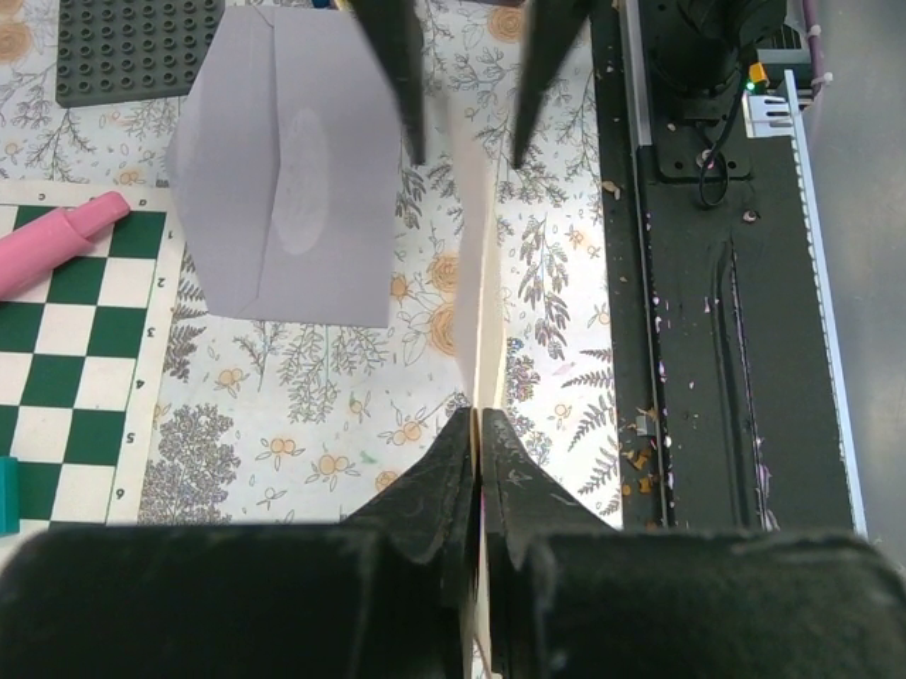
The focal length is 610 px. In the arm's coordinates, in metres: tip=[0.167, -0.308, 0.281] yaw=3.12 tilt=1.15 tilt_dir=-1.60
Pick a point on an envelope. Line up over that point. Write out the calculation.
Envelope: at (285, 144)
Going straight down, the gripper lands at: (485, 484)
Gap right in the picture ≈ -0.141 m
Gap up in the picture ≈ 0.228 m
Picture right, in the arm's axes = (cos(yaw), sin(yaw)) = (cos(3.12), sin(3.12)) = (-1.000, 0.022)
Picture up, in the arm's axes = (-sin(yaw), cos(yaw)) = (-0.022, -1.000)
Move = gap right × picture right + gap up × picture up = -0.141 × (-1.000, 0.022) + 0.228 × (-0.022, -1.000) = (0.136, -0.231) m
New position = tip + move = (0.167, -0.308) + (0.136, -0.231) = (0.303, -0.539) m
Length of the move = √(0.136² + (-0.231)²) = 0.268 m
Lined up already (within 0.02 m)? 0.268 ≥ 0.02, so no
